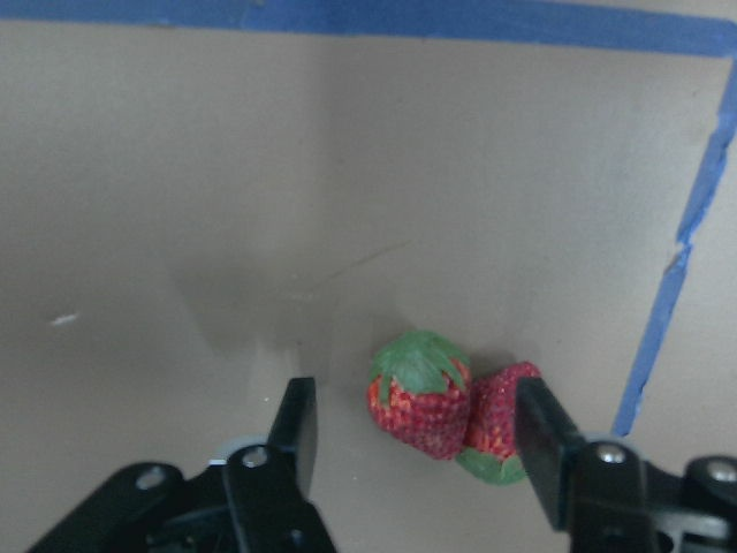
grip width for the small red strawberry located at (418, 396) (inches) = 1.1
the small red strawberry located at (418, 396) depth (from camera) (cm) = 14.5
